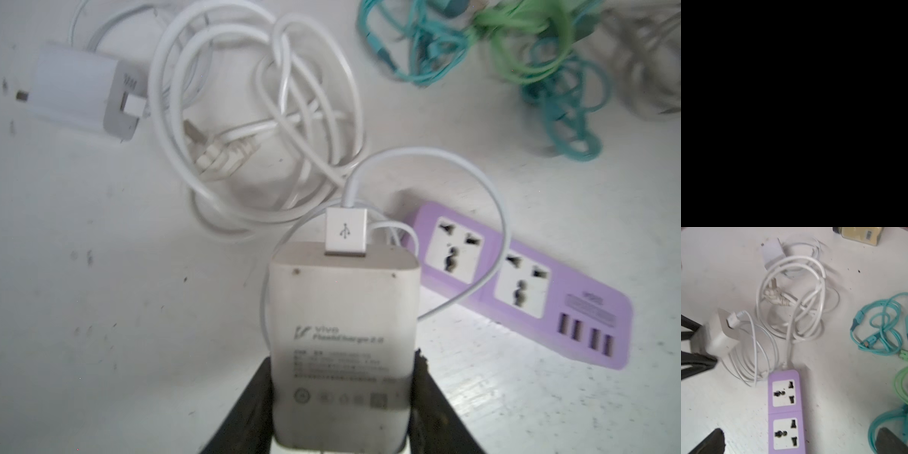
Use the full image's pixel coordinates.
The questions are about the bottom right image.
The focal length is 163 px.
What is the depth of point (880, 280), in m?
0.33
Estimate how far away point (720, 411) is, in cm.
26.5
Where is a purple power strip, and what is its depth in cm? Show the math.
Position in the image: (786, 412)
Opposite edges: (768, 430), (805, 429)
Size in pixels = sqrt((805 - 768)^2 + (430 - 429)^2) = 37 px
True size ≈ 5.0 cm
Depth = focal length * true size / size in pixels = 163 * 5.0 / 37 = 22.0 cm
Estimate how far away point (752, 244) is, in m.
0.41
